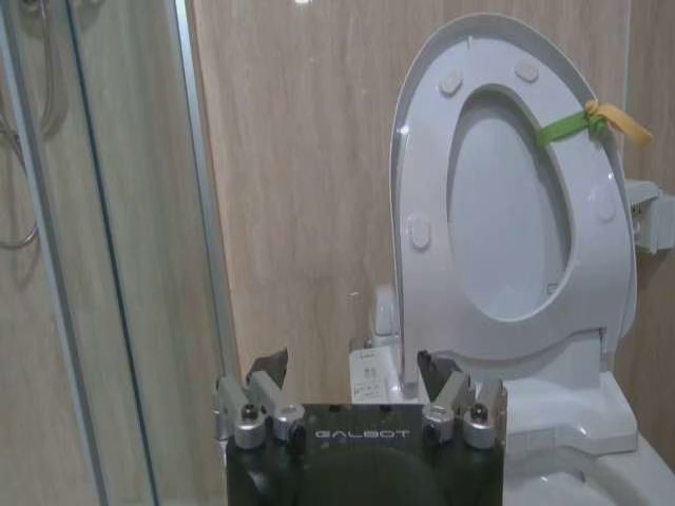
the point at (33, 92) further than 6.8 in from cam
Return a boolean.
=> true
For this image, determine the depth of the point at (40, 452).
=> 0.956 m
